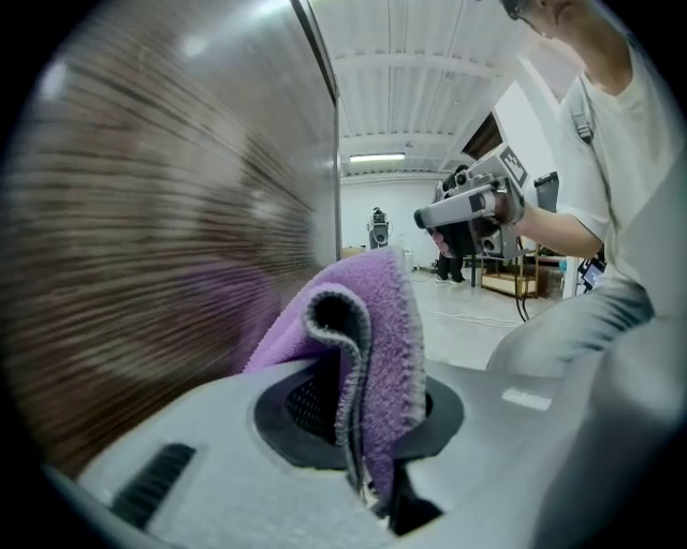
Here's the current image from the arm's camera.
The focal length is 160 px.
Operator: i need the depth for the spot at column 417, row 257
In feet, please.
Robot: 14.1
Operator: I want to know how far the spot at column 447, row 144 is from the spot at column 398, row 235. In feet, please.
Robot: 8.3
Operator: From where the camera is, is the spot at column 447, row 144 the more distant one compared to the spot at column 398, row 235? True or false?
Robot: False.
